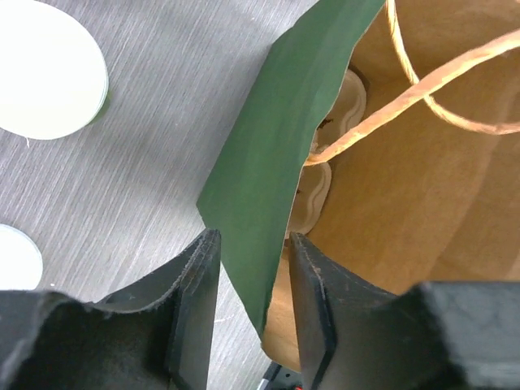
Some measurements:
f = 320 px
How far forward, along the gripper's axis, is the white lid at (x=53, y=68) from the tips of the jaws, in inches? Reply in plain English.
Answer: Along the gripper's pointing direction, the white lid at (x=53, y=68) lies ahead of the fingertips by 4.8 inches.
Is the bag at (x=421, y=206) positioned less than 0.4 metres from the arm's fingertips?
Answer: Yep
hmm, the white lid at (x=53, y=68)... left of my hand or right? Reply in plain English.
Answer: To center on the white lid at (x=53, y=68), the arm must translate left.
